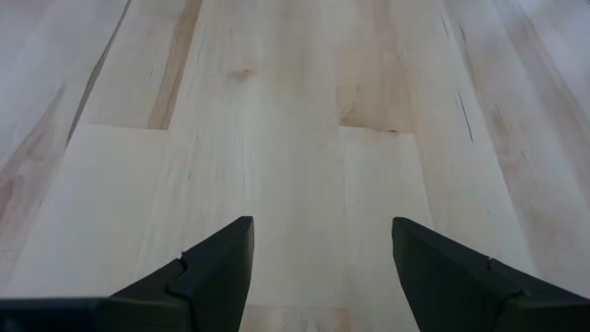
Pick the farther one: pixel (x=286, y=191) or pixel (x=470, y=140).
Pixel (x=470, y=140).
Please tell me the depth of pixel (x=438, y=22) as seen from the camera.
24.2 cm.
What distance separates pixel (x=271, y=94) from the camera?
18.5 cm.
